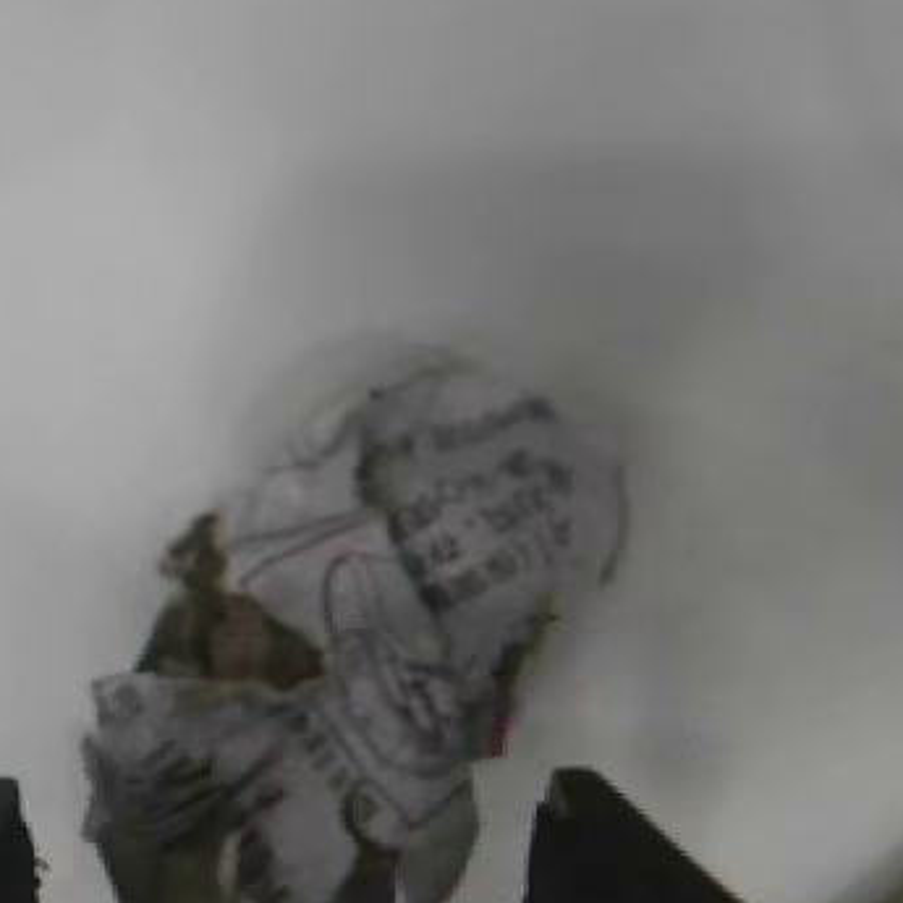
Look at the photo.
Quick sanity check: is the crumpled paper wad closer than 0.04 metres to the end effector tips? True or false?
true
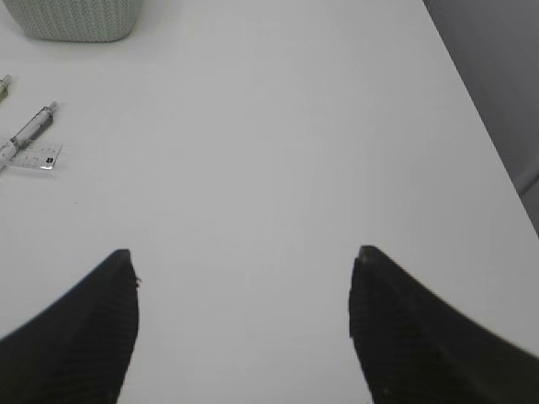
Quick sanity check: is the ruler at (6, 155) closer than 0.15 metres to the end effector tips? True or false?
false
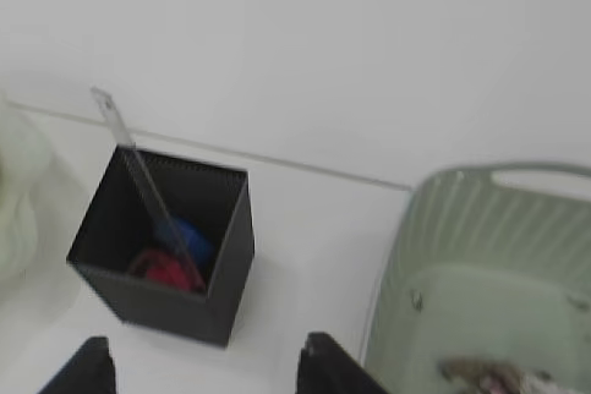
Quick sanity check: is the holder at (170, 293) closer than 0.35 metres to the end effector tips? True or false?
true
